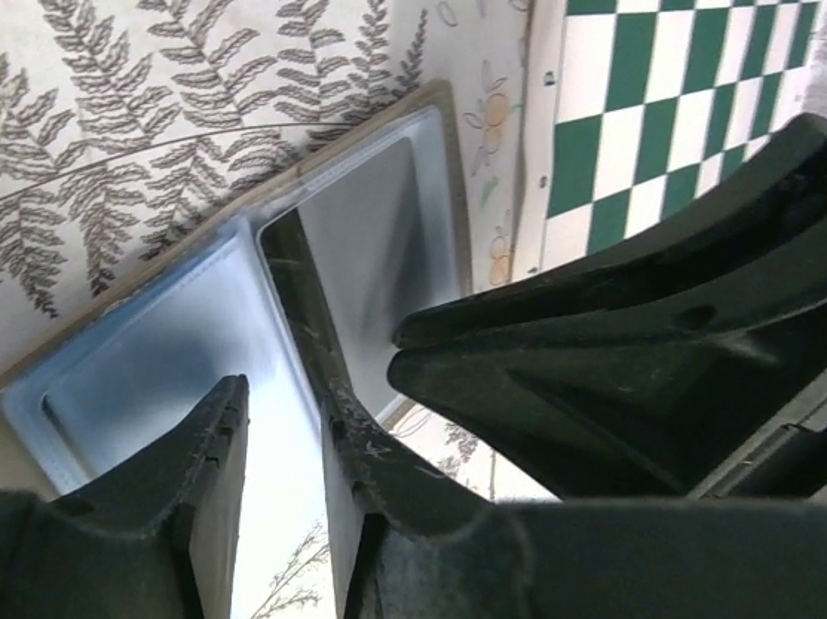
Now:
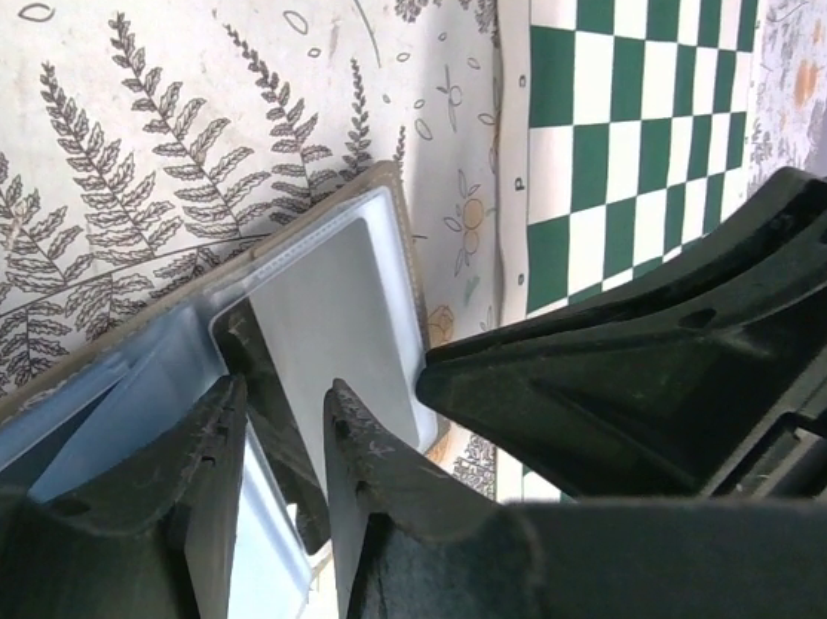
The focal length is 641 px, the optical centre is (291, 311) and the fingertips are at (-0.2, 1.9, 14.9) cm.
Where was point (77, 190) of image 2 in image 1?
[67, 72]
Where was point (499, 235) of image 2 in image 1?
[523, 134]
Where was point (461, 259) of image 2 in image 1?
[479, 158]
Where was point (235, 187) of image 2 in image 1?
[237, 73]
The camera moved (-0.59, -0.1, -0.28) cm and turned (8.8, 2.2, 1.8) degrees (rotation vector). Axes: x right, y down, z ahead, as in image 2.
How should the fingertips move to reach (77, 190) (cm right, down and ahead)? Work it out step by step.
Same point in image 1: (67, 72)
Lens distortion: small
Without the rotation = (67, 72) rotated by (-8.8, -2.2, -1.8) degrees = (44, 184)
Parallax in x = 44 - 77 = -33 px
Pixels from centre = 44 - 291 = -247 px
Depth = (focal length × move right - pixels from centre × move ahead) / parallax = (641 × (-0.59) - (-247) × (-0.28)) / (-33) = (-378.19 - 69.16) / (-33) = -447.35 / (-33) = 13.6 cm
Right of the camera = (x - centre x) × depth / focal length = (77 - 291) × 13.6 / 641 = -4.5 cm
Down from the camera = (y - centre y) × depth / focal length = (190 - 311) × 13.6 / 641 = -2.6 cm
From the fingertips = (right, down, depth) - fingertips = (-4.5, -2.6, 13.6) - (-0.2, 1.9, 14.9) = (-4.3, -4.5, -1.3) cm
Between the fingers? no
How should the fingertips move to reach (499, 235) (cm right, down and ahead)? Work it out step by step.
Same point in image 1: (523, 134)
Lens distortion: small
Without the rotation = (523, 134) rotated by (-8.8, -2.2, -1.8) degrees = (485, 232)
Parallax in x = 485 - 499 = -14 px
Pixels from centre = 485 - 291 = 194 px
Depth = (focal length × move right - pixels from centre × move ahead) / parallax = (641 × (-0.59) - 194 × (-0.28)) / (-14) = (-378.19 - (-54.32)) / (-14) = -323.87 / (-14) = 23.1 cm
Right of the camera = (x - centre x) × depth / focal length = (499 - 291) × 23.1 / 641 = 7.5 cm
Down from the camera = (y - centre y) × depth / focal length = (235 - 311) × 23.1 / 641 = -2.7 cm
From the fingertips = (right, down, depth) - fingertips = (7.5, -2.7, 23.1) - (-0.2, 1.9, 14.9) = (7.7, -4.6, 8.2) cm
Between the fingers? no
